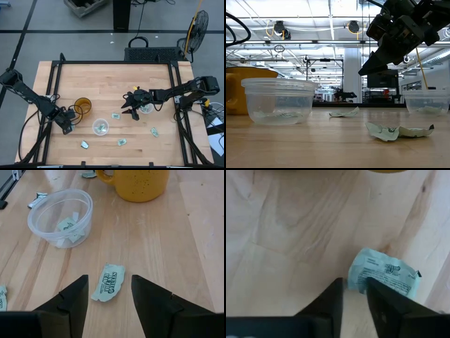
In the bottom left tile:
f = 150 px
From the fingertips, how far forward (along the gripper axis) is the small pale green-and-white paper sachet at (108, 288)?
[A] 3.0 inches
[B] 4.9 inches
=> A
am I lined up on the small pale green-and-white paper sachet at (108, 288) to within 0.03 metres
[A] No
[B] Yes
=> A
